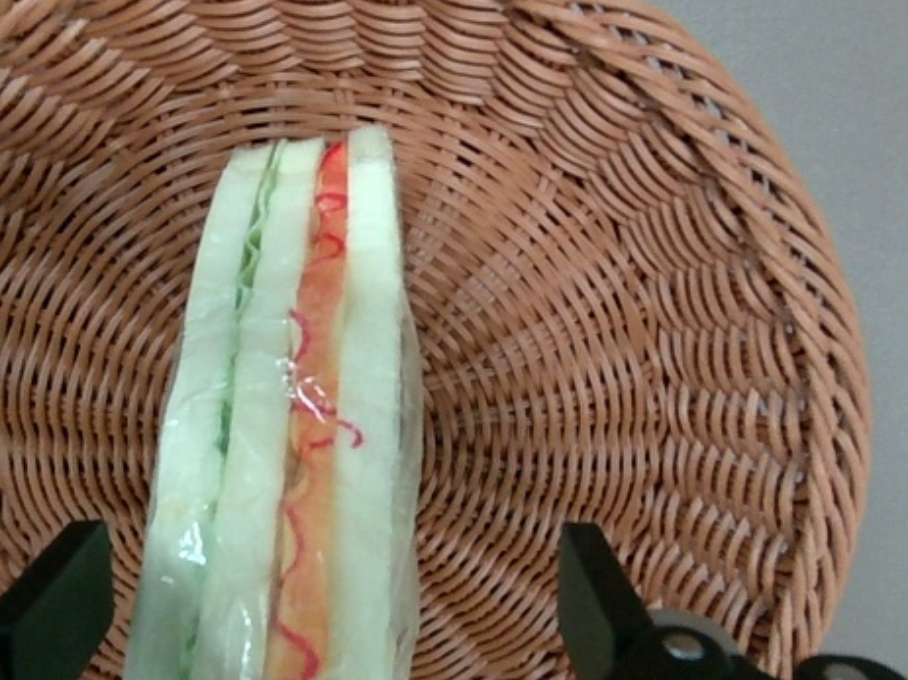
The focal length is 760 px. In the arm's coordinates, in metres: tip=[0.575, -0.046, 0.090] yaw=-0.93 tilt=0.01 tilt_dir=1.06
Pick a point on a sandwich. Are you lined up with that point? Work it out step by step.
Sandwich: at (295, 459)
Spot straight below the gripper: (341, 533)
Error right in the image ≈ -0.008 m
Error up in the image ≈ 0.020 m
Image right, in the arm's axes = (cos(yaw), sin(yaw)) = (cos(-0.93), sin(-0.93)) = (0.598, -0.802)
Image up, in the arm's axes = (-sin(yaw), cos(yaw)) = (0.802, 0.598)
Move = error right × image right + error up × image up = -0.008 × (0.598, -0.802) + 0.020 × (0.802, 0.598) = (0.011, 0.018) m
Target = tip + move = (0.575, -0.046) + (0.011, 0.018) = (0.586, -0.028) m
Length of the move = √(0.011² + 0.018²) = 0.021 m
Lined up (within 0.02 m)? 0.021 ≥ 0.02, so no
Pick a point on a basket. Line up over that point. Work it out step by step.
Basket: at (608, 259)
Spot straight below the gripper: (341, 533)
Error right in the image ≈ 0.078 m
Error up in the image ≈ 0.049 m
Image right, in the arm's axes = (cos(yaw), sin(yaw)) = (cos(-0.93), sin(-0.93)) = (0.598, -0.802)
Image up, in the arm's axes = (-sin(yaw), cos(yaw)) = (0.802, 0.598)
Move = error right × image right + error up × image up = 0.078 × (0.598, -0.802) + 0.049 × (0.802, 0.598) = (0.086, -0.033) m
Target = tip + move = (0.575, -0.046) + (0.086, -0.033) = (0.661, -0.079) m
Length of the move = √(0.086² + (-0.033)²) = 0.092 m
Lined up already (within 0.02 m)? 0.092 ≥ 0.02, so no
